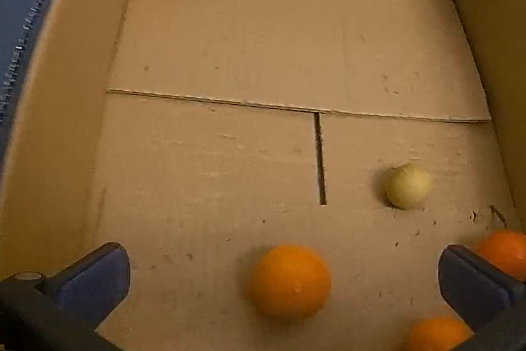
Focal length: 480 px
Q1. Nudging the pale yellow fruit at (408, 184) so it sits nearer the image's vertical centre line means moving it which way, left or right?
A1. Left.

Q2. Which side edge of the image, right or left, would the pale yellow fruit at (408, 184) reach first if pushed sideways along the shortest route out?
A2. Right.

